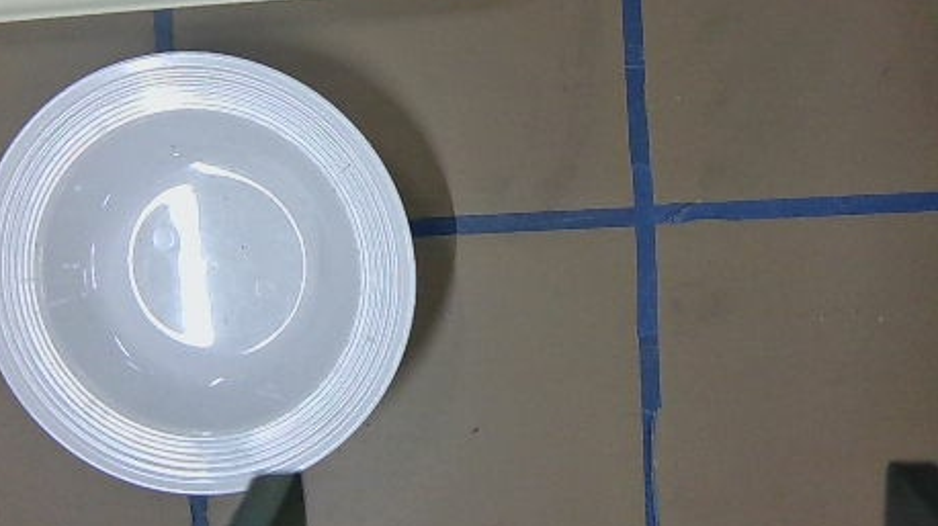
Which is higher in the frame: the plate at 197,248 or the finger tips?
The plate at 197,248.

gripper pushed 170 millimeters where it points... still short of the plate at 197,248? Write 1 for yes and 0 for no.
1

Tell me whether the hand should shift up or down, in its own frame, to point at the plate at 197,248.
Down.

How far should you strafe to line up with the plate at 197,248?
Left by 182 millimeters.

